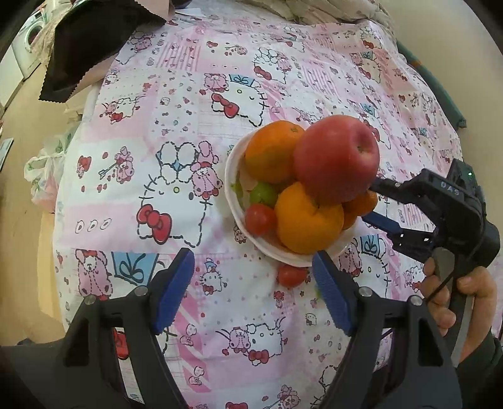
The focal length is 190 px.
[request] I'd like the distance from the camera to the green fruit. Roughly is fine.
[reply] 22 cm
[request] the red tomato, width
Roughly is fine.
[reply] 3 cm
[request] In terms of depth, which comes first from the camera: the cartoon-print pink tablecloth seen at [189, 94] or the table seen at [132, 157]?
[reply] The table
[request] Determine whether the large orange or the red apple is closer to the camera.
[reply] The red apple
